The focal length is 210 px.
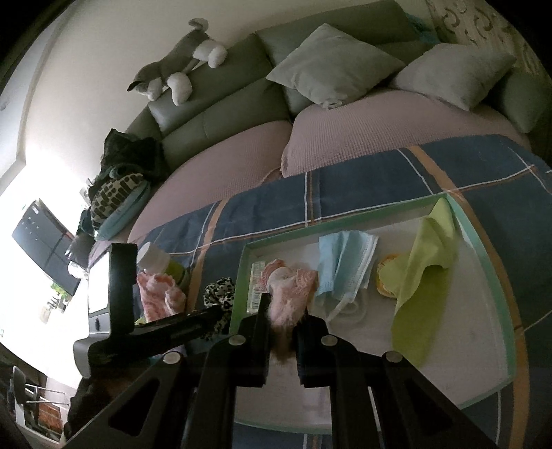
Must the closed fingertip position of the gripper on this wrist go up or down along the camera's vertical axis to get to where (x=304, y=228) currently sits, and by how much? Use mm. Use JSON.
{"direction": "up", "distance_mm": 56}

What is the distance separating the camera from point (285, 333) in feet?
0.31

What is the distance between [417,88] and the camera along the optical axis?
0.42 metres

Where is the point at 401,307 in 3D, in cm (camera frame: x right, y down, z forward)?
(10.7, 5.6, 16.0)

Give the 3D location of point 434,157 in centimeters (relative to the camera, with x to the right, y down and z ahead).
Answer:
(27.9, -15.6, 28.3)

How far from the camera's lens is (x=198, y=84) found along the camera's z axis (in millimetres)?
807

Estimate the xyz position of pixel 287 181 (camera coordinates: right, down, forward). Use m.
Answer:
(0.015, -0.127, 0.420)

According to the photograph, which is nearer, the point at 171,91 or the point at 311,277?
the point at 311,277

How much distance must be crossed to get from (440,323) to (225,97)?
3.728ft

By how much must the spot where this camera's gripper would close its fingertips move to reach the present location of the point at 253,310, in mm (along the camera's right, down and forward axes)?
(-28, 30, 76)

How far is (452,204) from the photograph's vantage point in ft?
0.64

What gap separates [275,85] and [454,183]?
0.88 meters

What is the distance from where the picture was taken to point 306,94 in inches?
25.54

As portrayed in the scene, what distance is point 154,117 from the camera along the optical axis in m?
1.00

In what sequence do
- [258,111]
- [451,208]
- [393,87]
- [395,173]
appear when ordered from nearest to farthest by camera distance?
[451,208]
[395,173]
[393,87]
[258,111]

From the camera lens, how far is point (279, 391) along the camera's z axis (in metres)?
0.18

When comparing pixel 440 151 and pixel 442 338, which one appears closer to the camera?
pixel 442 338

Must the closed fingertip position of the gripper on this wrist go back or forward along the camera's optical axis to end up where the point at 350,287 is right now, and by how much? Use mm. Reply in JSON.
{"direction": "forward", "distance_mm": 75}

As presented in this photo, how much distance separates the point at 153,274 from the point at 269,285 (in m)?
0.29

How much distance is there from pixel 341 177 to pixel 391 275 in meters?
0.22

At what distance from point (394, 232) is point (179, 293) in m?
0.33

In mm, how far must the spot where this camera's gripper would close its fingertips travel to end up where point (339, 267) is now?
107

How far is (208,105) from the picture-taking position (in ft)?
2.87

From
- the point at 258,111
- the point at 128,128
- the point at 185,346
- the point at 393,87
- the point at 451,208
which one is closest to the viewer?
the point at 451,208

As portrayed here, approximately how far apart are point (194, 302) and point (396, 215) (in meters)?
0.33

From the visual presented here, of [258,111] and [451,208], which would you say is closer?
[451,208]

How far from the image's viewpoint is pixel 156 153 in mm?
1011
